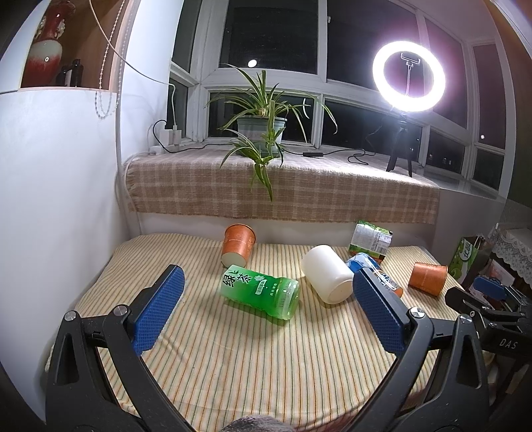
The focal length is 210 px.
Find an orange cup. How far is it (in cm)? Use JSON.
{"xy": [239, 240], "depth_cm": 41.5}
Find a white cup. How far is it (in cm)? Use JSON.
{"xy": [329, 275], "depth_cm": 31.5}
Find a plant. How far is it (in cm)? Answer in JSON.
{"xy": [259, 101], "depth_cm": 52.1}
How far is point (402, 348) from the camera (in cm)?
5.2
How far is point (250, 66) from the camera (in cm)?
100.6
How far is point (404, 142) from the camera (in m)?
0.537
